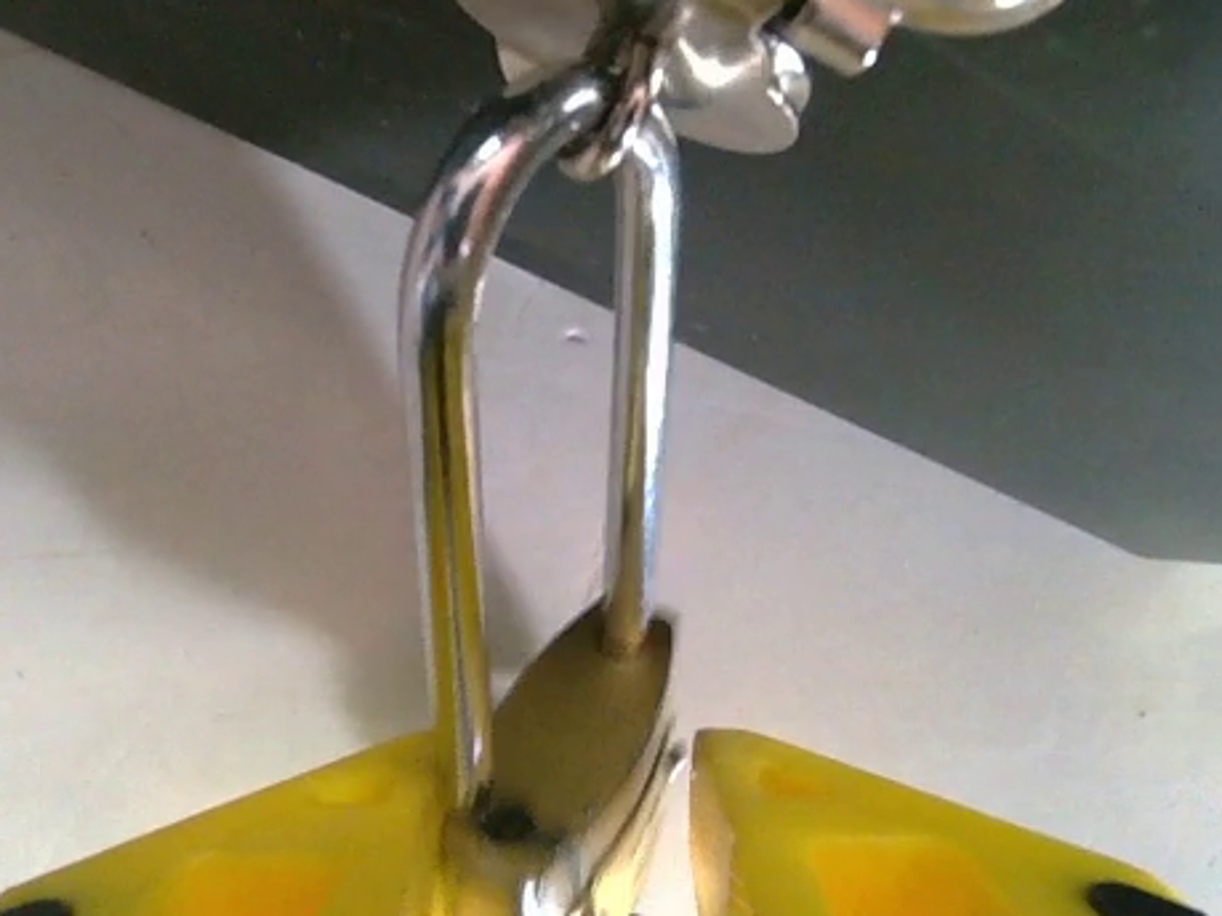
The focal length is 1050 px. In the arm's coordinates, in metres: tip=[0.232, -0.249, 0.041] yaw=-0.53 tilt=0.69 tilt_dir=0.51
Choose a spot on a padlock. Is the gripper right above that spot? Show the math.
Padlock: at (573, 810)
Where the gripper would land: (580, 779)
Gap right in the image ≈ -0.005 m
Gap up in the image ≈ 0.001 m
Image right, in the arm's axes = (cos(yaw), sin(yaw)) = (cos(-0.53), sin(-0.53)) = (0.863, -0.506)
Image up, in the arm's axes = (-sin(yaw), cos(yaw)) = (0.506, 0.863)
Move = gap right × image right + gap up × image up = -0.005 × (0.863, -0.506) + 0.001 × (0.506, 0.863) = (-0.004, 0.003) m
New position = tip + move = (0.232, -0.249) + (-0.004, 0.003) = (0.228, -0.246) m
Length of the move = √((-0.004)² + 0.003²) = 0.005 m
Lined up (within 0.02 m)? 0.005 < 0.02, so yes
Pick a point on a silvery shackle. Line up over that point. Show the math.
Silvery shackle: at (467, 427)
Where the gripper would land: (580, 779)
Gap right in the image ≈ -0.018 m
Gap up in the image ≈ 0.029 m
Image right, in the arm's axes = (cos(yaw), sin(yaw)) = (cos(-0.53), sin(-0.53)) = (0.863, -0.506)
Image up, in the arm's axes = (-sin(yaw), cos(yaw)) = (0.506, 0.863)
Move = gap right × image right + gap up × image up = -0.018 × (0.863, -0.506) + 0.029 × (0.506, 0.863) = (-0.001, 0.034) m
New position = tip + move = (0.232, -0.249) + (-0.001, 0.034) = (0.231, -0.215) m
Length of the move = √((-0.001)² + 0.034²) = 0.034 m
Lined up before moving (within 0.02 m)? 0.034 ≥ 0.02, so no
